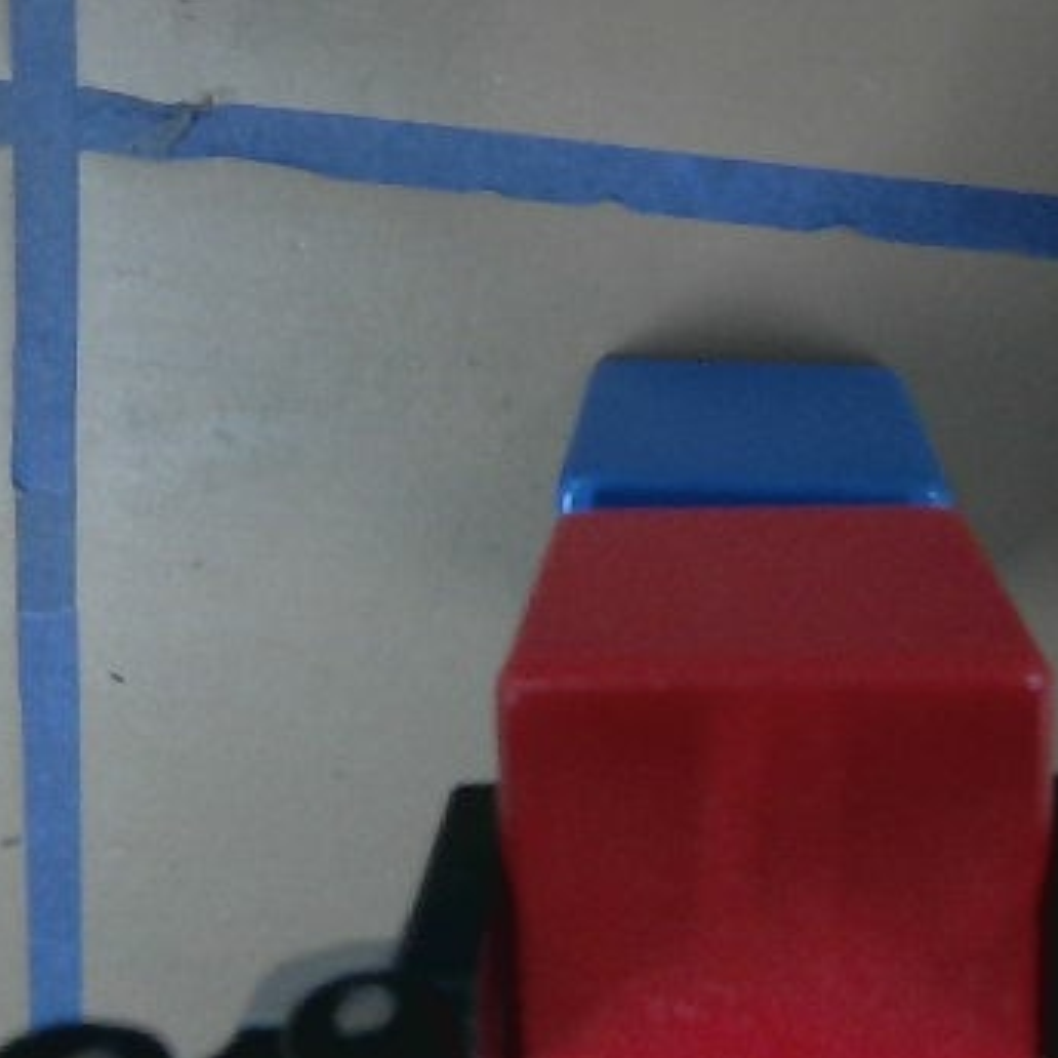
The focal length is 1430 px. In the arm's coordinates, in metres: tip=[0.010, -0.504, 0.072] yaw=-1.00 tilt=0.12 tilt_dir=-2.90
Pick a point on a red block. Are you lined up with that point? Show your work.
Red block: at (776, 718)
Spot straight below the gripper: (760, 856)
Gap right in the image: about 0.001 m
Gap up in the image: about 0.024 m
Image right, in the arm's axes = (cos(yaw), sin(yaw)) = (cos(-1.00), sin(-1.00)) = (0.540, -0.841)
Image up, in the arm's axes = (-sin(yaw), cos(yaw)) = (0.841, 0.540)
Move = gap right * image right + gap up * image up = 0.001 * (0.540, -0.841) + 0.024 * (0.841, 0.540) = (0.021, 0.012) m
Goal = tip + move = (0.010, -0.504) + (0.021, 0.012) = (0.031, -0.492) m
Distance to move = sqrt(0.021^2 + 0.012^2) = 0.024 m
Lined up (within 0.02 m)? 0.024 >= 0.02, so no
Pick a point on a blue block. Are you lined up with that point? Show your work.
Blue block: at (672, 432)
Spot straight below the gripper: (760, 856)
Gap right in the image: about -0.010 m
Gap up in the image: about 0.038 m
Image right, in the arm's axes = (cos(yaw), sin(yaw)) = (cos(-1.00), sin(-1.00)) = (0.540, -0.841)
Image up, in the arm's axes = (-sin(yaw), cos(yaw)) = (0.841, 0.540)
Move = gap right * image right + gap up * image up = -0.010 * (0.540, -0.841) + 0.038 * (0.841, 0.540) = (0.027, 0.029) m
Goal = tip + move = (0.010, -0.504) + (0.027, 0.029) = (0.037, -0.475) m
Distance to move = sqrt(0.027^2 + 0.029^2) = 0.040 m
Lined up (within 0.02 m)? 0.040 >= 0.02, so no
